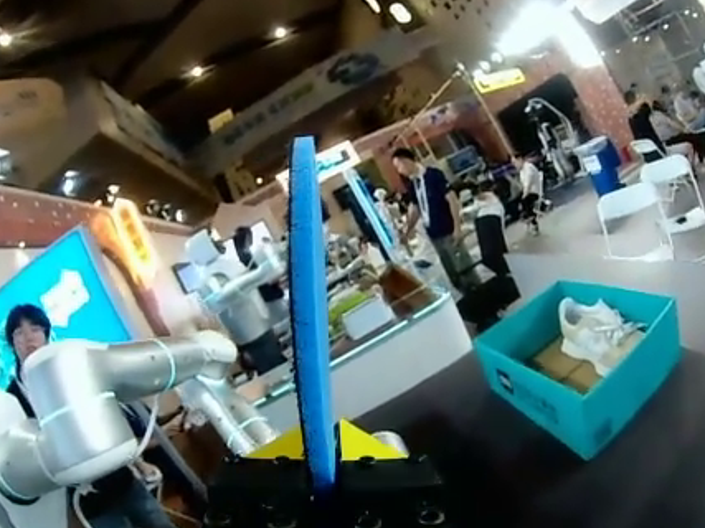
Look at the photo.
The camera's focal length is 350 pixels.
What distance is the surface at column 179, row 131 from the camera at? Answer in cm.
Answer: around 622 centimetres
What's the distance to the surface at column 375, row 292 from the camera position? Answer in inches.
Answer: around 63 inches
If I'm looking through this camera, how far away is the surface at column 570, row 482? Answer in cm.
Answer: around 38 centimetres
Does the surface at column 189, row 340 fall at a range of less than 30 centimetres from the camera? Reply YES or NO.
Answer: NO
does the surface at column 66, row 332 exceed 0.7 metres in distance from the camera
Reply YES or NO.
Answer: YES
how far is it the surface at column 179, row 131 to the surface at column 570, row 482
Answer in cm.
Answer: around 770 centimetres
